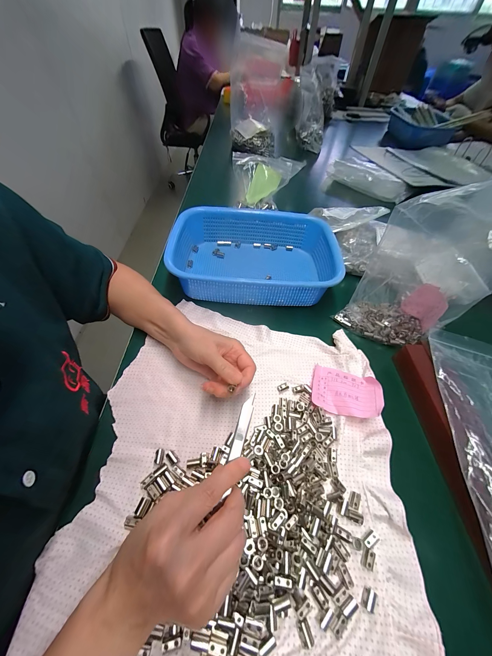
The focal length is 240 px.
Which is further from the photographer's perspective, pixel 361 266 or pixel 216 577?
pixel 361 266

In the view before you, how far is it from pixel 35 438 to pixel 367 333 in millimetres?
420

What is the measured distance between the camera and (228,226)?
0.489 metres

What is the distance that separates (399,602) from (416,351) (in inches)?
10.43

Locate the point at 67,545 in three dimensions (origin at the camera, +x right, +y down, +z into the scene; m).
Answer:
(-0.164, 0.200, 0.217)

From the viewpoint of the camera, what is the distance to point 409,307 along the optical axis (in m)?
0.394

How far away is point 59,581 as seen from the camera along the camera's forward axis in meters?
0.205

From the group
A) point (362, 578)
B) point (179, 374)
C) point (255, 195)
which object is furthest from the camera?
point (255, 195)

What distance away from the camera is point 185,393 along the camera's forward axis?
31.3cm

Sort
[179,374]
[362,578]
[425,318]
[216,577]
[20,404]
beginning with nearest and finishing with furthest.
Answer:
[216,577], [20,404], [362,578], [179,374], [425,318]

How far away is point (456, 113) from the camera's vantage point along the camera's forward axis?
106.2cm

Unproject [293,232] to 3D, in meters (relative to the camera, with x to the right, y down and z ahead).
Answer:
(0.098, -0.199, 0.489)

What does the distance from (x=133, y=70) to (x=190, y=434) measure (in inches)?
97.06

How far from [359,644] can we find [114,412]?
0.315 metres

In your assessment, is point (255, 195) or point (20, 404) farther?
point (255, 195)

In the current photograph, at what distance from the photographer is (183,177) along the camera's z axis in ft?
7.461

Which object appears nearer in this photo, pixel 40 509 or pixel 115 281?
pixel 40 509

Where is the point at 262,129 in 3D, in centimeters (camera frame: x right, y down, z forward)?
(5.5, -68.5, 81.6)

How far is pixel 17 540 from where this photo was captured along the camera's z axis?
16.7 centimetres

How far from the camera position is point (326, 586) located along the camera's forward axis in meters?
0.210

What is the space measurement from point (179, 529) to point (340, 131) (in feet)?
5.240

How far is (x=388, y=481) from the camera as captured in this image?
266mm

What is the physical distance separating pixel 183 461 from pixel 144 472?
4.3cm
